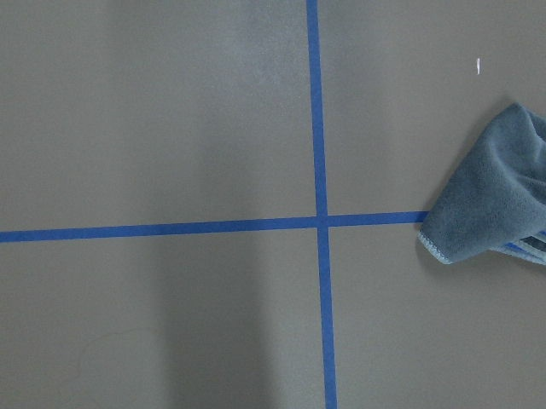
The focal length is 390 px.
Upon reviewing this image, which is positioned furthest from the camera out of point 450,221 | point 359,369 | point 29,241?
point 29,241

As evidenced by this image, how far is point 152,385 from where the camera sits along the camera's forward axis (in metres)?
0.36

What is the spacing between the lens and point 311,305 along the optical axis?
353mm

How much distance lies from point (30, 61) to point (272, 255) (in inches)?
11.78

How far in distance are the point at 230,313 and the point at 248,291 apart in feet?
0.08

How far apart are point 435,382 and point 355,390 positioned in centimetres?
7.0

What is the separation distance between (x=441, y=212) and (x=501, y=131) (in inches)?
3.43

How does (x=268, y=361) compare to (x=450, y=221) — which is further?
(x=268, y=361)

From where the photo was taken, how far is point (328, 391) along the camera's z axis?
1.140 ft

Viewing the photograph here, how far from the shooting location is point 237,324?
35.6 cm

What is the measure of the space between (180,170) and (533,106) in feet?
1.07

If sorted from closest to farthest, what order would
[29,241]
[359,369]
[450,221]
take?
[450,221] < [359,369] < [29,241]

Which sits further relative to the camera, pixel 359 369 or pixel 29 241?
pixel 29 241

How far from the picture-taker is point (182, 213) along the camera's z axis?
14.33 inches

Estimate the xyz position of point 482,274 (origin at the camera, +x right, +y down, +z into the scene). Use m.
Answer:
(0.183, 0.063, 0.347)

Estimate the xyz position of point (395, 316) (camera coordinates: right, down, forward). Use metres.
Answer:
(0.107, 0.100, 0.348)

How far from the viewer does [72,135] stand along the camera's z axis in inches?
14.72

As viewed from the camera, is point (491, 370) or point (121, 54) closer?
point (491, 370)

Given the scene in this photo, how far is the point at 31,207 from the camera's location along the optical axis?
372 millimetres

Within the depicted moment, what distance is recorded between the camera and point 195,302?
1.177 ft

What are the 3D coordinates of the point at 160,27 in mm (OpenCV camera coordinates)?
(-108, -167, 374)

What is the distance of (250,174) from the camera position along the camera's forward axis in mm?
362

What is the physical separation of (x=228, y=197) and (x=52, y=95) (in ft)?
0.65
